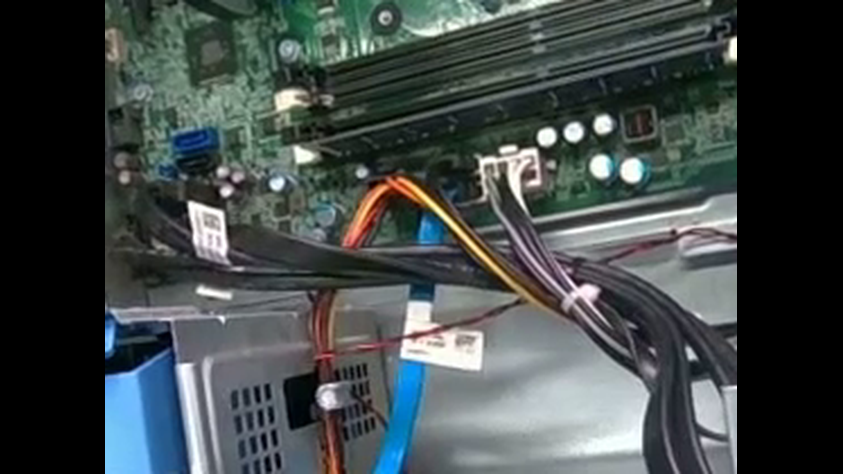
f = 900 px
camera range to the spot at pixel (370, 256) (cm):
27
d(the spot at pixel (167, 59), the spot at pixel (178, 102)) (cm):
2
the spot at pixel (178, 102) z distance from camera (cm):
36
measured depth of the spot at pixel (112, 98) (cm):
37
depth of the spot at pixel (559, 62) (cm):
31
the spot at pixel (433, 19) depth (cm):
33
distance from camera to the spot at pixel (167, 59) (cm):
36
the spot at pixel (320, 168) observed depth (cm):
34
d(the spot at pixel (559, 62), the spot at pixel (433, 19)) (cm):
5
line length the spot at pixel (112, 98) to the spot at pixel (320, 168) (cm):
10
